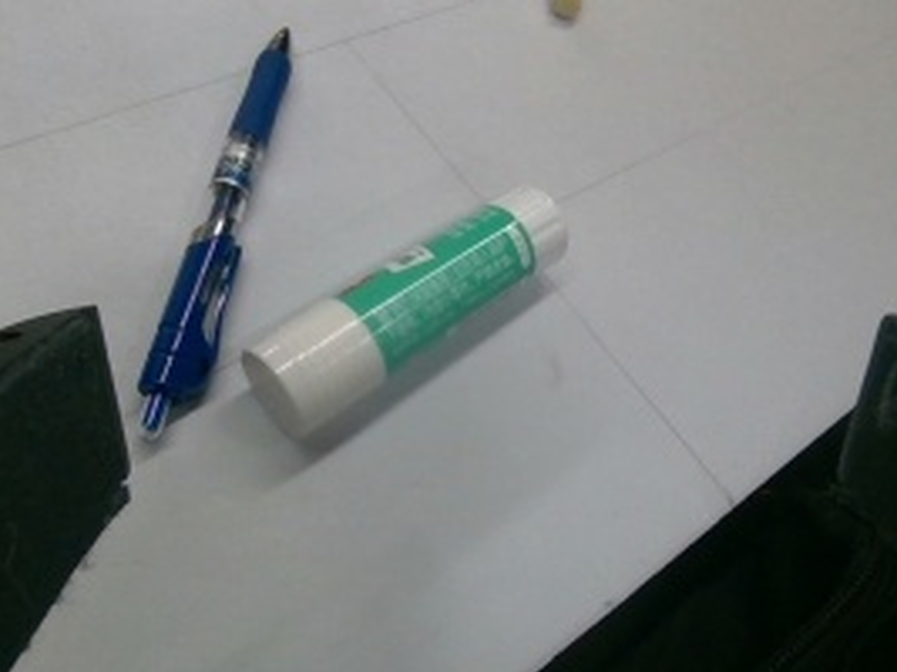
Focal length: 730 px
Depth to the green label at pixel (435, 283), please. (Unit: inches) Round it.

roughly 7 inches

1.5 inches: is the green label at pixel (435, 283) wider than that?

nope

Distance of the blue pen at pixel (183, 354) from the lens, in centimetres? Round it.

roughly 18 centimetres

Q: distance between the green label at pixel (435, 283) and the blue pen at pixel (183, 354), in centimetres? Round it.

roughly 6 centimetres

